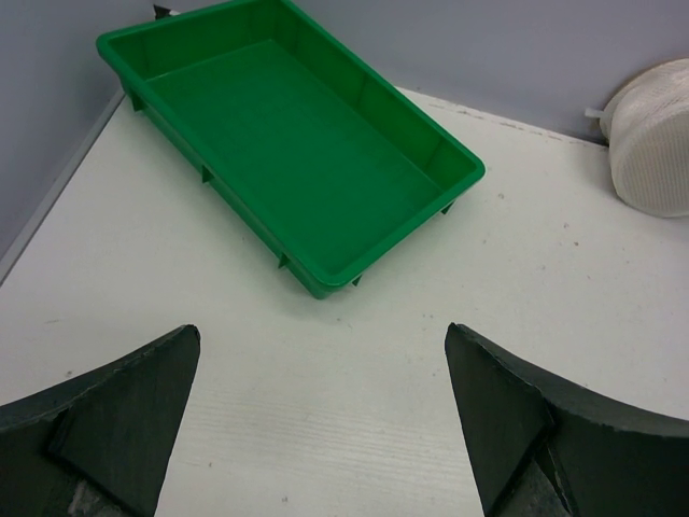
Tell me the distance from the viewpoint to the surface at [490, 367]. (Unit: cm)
That's 11 centimeters.
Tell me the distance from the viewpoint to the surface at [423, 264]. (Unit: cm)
45 centimeters from the camera.
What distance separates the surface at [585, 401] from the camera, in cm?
The camera is 8 centimeters from the surface at [585, 401].
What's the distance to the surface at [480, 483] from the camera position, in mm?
Roughly 115 millimeters from the viewpoint.
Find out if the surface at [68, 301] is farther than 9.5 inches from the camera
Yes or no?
Yes.
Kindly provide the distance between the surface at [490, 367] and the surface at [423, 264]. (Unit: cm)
approx 35 centimeters
